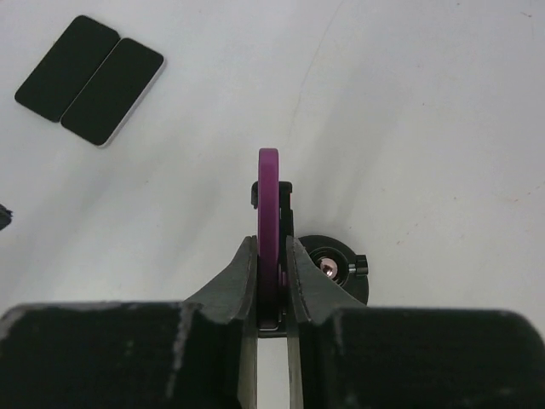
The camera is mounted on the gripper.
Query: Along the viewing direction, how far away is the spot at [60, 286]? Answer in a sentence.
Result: The spot at [60, 286] has a depth from the camera of 14.6 inches.
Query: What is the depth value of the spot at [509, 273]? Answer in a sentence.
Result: The depth of the spot at [509, 273] is 15.0 inches.
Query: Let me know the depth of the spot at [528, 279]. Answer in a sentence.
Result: The distance between the camera and the spot at [528, 279] comes out to 14.9 inches.
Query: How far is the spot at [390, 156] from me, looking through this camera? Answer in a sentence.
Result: The spot at [390, 156] sits 16.2 inches from the camera.
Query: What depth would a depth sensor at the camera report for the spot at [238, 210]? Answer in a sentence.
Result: The spot at [238, 210] lies at roughly 15.5 inches from the camera.
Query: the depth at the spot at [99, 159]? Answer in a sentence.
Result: The spot at [99, 159] lies at roughly 16.0 inches from the camera.
